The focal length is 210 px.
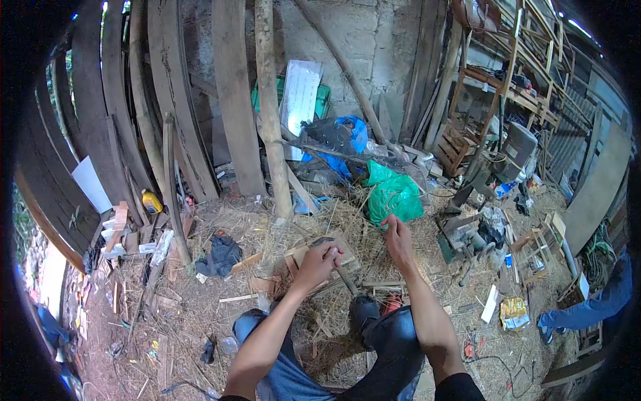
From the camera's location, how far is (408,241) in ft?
1.447

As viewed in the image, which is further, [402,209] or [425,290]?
[402,209]

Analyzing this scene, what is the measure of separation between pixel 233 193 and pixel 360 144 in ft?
2.868

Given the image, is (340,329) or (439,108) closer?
(340,329)

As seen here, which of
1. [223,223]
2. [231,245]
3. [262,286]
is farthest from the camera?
[223,223]

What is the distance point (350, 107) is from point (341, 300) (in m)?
1.304

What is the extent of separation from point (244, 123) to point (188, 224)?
0.683m

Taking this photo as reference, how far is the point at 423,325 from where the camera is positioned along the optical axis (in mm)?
313

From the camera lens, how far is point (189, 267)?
0.855m

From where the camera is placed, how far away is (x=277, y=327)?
0.316 meters

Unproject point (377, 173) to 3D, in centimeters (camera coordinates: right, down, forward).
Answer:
(25.6, -17.2, 104.3)

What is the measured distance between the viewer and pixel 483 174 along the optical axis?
2.236 ft

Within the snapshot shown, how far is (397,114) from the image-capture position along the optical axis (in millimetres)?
1487

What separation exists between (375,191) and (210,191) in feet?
3.231

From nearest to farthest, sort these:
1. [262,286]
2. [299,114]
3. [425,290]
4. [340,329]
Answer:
[425,290] → [340,329] → [262,286] → [299,114]

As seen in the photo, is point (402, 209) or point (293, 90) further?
point (293, 90)

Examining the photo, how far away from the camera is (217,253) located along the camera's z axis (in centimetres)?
88.3

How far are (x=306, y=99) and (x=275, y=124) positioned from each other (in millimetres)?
467

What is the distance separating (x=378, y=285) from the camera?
2.758ft

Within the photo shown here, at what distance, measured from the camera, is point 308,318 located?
2.594ft

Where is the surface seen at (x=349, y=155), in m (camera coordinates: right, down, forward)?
(0.119, -0.276, 1.105)

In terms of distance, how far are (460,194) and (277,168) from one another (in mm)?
914

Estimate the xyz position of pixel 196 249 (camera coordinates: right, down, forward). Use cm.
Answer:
(-68.8, 22.6, 89.9)
